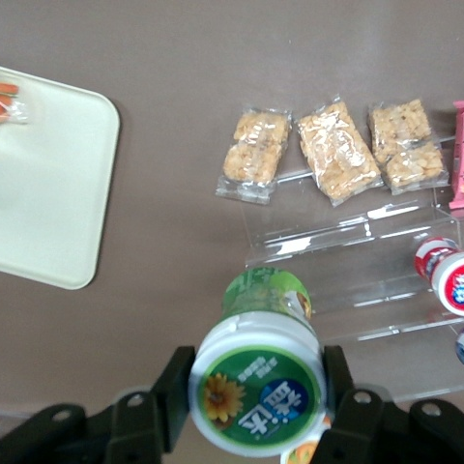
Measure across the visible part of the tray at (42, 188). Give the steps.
Real size ≈ 27.0 cm
Opposite edges: (16, 274), (48, 80)
Apparent size = sqrt((48 - 16)^2 + (274 - 80)^2) = 197 px
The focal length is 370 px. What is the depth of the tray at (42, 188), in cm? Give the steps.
Distance = focal length * real size / apparent size = 370 * 27.0 / 197 = 50.7 cm
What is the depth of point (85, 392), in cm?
55.8
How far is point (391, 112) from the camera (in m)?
0.435
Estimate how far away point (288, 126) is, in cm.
45.4
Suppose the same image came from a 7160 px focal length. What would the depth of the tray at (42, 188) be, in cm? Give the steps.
Distance = focal length * real size / apparent size = 7160 * 27.0 / 197 = 981.3 cm
